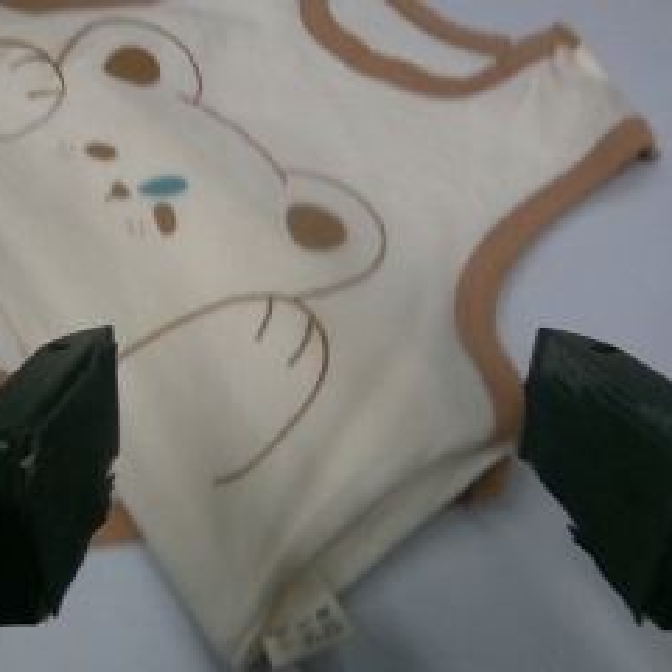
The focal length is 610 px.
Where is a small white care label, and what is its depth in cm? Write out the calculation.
Position in the image: (312, 625)
Edges: (264, 638), (337, 602)
Span in pixels = √((337 − 264)² + (638 − 602)²) = 81 px
Real span ≈ 1.9 cm
Distance = focal length × real span / span in pixels = 610 × 1.9 / 81 = 14.3 cm
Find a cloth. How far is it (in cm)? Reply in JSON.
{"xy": [253, 180], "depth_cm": 21.6}
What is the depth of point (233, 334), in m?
0.185
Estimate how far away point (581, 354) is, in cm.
8.7
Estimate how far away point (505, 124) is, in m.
0.222
